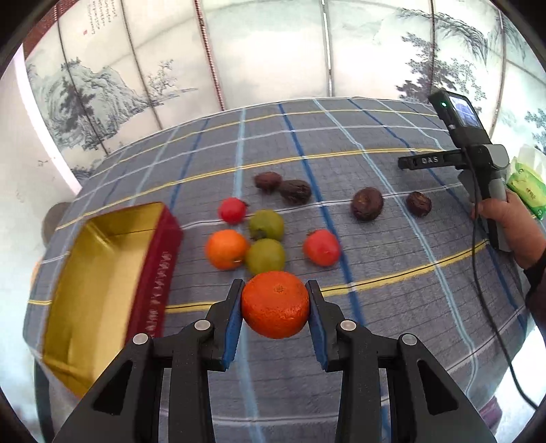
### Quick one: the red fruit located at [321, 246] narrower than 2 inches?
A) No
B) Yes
B) Yes

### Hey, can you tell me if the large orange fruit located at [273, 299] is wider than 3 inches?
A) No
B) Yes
A) No

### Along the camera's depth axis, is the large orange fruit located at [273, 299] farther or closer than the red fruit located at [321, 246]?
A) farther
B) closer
B) closer

